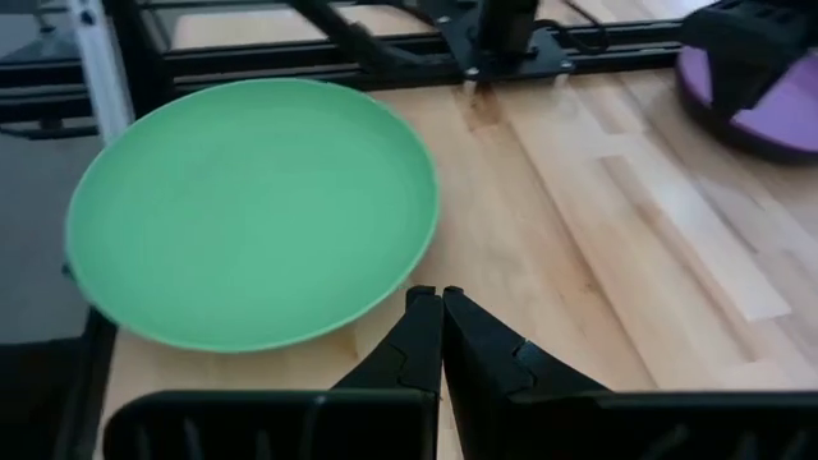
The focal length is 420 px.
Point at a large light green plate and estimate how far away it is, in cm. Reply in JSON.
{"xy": [249, 210], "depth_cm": 32.9}
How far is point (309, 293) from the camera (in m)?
0.288
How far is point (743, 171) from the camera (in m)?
0.398
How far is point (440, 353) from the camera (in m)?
0.071
